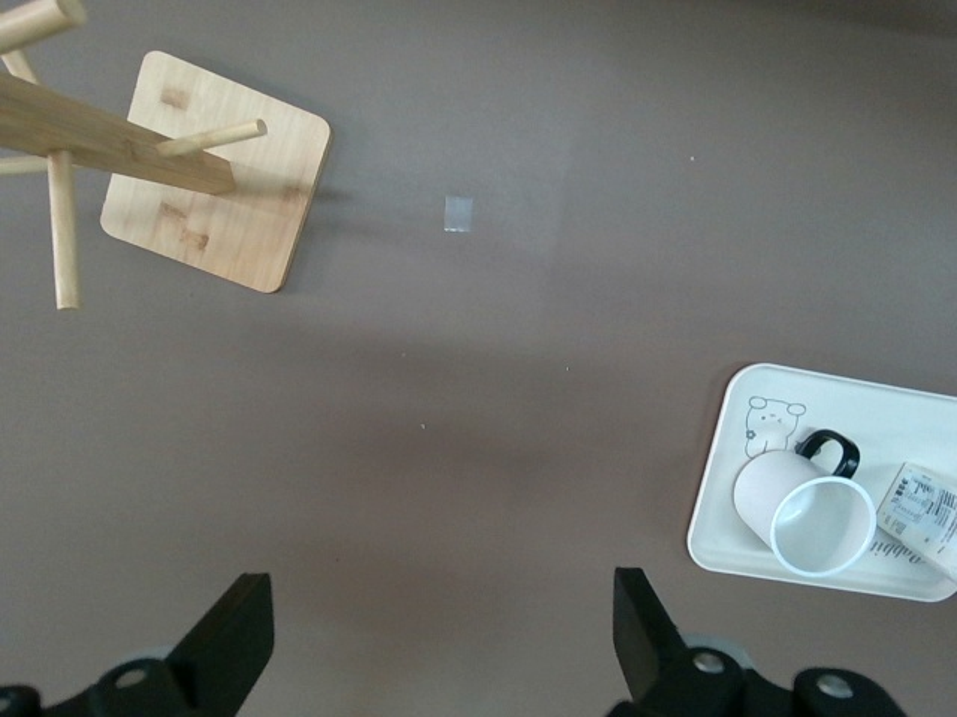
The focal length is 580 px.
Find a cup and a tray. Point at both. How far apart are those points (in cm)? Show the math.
Cup: pixel (815, 516), depth ≈ 56.9 cm
Tray: pixel (775, 404), depth ≈ 56.5 cm
Gap across the image ≈ 11.9 cm
Depth gap = 56.9 - 56.5 = 0.4 cm
Straight-line distance = √(gap across the image² + depth gap²) = √(11.9² + 0.4²) = 11.9 cm
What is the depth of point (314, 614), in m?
0.584
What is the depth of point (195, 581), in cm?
57.2
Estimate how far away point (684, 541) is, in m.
0.590
